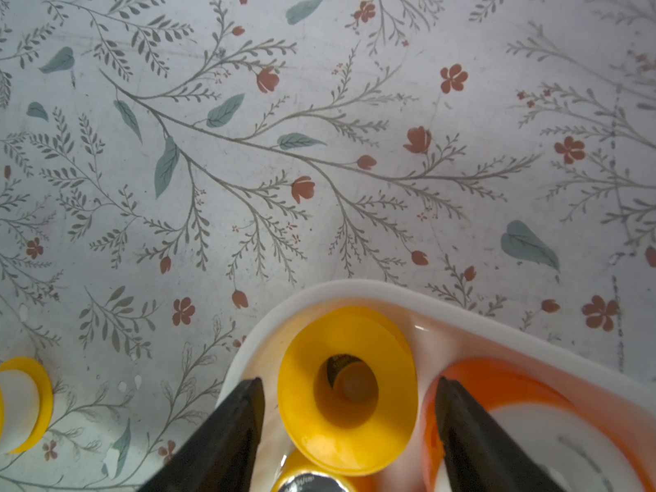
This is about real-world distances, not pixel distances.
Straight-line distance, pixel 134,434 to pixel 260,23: 265mm.
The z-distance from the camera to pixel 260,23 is 190mm.
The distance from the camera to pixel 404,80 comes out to 164mm.
